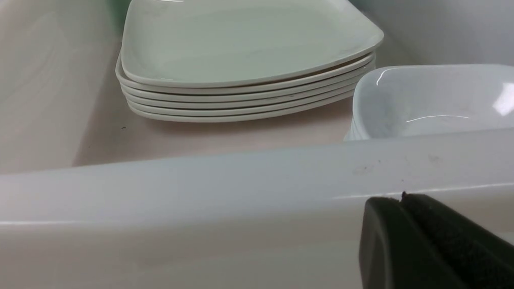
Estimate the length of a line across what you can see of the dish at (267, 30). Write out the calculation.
True span: about 23.5 cm
Edges: (121, 49), (363, 15)
Span in pixels = sqrt((363 - 121)^2 + (49 - 15)^2) = 244 px
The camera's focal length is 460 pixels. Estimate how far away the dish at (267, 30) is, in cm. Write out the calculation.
Distance from the camera = focal length * true span / span in pixels = 460 * 23.5 / 244 = 44.3 cm
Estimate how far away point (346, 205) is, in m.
0.14
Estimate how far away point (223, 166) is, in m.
0.15
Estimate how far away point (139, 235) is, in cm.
14.0
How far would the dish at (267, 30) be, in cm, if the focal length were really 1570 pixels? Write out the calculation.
Distance from the camera = focal length * true span / span in pixels = 1570 * 23.5 / 244 = 151.2 cm
